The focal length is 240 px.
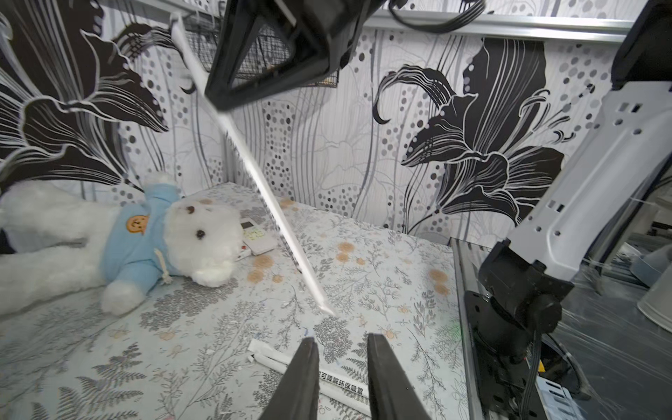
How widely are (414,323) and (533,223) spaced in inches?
8.55

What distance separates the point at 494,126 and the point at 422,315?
16.65 inches

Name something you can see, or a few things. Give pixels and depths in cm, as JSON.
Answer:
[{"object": "white paper-wrapped straw", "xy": [344, 384], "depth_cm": 28.8}, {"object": "floral worktop", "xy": [382, 255], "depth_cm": 54.3}]

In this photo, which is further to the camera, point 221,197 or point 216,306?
point 221,197

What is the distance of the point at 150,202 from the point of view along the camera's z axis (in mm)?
381

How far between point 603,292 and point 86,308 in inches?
36.93

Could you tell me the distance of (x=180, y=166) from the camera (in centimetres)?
66.0

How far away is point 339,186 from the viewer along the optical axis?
0.72m

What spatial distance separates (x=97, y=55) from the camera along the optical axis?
1.484 feet

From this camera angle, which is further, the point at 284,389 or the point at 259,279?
the point at 259,279

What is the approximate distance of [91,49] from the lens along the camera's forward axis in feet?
1.46

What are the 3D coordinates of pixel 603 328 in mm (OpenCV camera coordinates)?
(477, 198, 428)

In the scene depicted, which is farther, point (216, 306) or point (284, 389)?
point (216, 306)

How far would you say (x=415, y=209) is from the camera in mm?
661

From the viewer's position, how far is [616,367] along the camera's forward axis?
363 mm

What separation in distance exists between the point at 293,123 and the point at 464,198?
1.672 feet

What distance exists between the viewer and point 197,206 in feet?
1.23

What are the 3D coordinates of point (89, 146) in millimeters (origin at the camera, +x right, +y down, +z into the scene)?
(-501, -121, 472)
